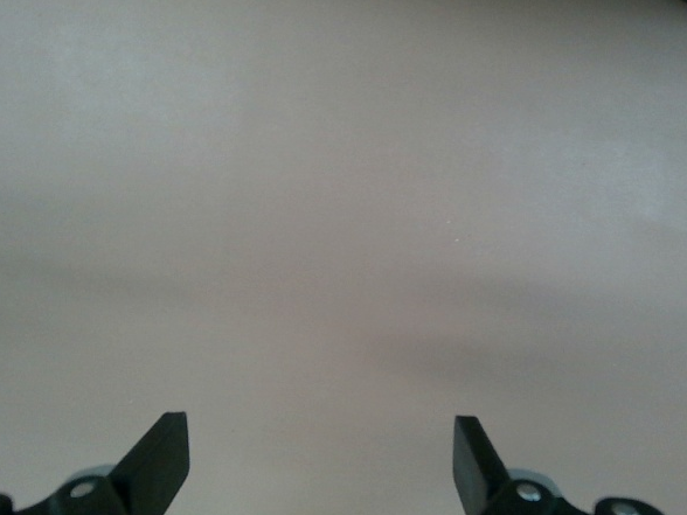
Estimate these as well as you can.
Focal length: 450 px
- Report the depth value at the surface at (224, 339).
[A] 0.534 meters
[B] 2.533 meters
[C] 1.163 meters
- A
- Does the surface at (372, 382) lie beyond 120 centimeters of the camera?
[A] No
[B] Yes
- A
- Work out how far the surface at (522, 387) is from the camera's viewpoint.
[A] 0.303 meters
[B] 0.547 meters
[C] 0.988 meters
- B
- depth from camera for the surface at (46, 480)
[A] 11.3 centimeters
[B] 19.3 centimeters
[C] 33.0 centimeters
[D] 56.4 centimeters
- D
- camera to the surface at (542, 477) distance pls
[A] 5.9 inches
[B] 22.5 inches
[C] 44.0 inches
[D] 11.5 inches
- B
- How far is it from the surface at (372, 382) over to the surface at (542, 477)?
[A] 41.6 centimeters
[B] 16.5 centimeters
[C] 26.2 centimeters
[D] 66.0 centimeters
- C
